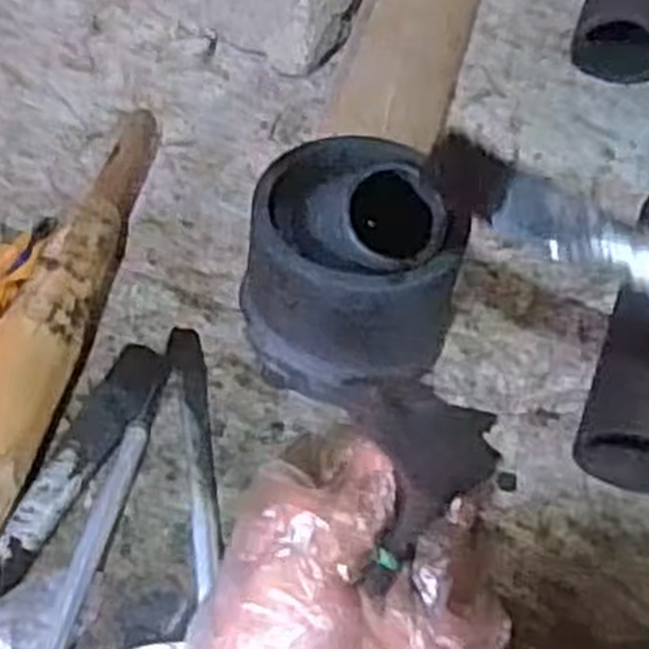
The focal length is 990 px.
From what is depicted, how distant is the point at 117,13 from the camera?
2.306ft

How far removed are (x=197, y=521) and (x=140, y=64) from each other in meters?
0.35

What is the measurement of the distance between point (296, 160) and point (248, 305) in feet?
0.26

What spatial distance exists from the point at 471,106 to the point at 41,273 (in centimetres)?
31.7

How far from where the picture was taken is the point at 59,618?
1.440 ft

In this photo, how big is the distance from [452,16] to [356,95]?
11.3cm

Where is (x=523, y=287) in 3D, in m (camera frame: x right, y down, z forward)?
(0.111, -0.023, 0.600)

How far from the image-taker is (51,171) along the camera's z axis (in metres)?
0.61

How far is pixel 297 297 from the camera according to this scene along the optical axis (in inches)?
19.24

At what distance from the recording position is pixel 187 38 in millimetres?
692

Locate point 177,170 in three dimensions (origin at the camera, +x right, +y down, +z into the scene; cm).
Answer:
(-9.4, -9.9, 62.4)

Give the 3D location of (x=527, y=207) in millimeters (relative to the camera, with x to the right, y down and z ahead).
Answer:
(71, -43, 377)

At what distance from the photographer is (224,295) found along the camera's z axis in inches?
22.60

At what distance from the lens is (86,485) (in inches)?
19.35

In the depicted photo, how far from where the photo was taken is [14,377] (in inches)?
18.52

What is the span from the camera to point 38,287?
19.99 inches

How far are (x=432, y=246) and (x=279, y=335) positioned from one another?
92 millimetres

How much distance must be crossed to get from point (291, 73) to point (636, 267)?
1.155ft
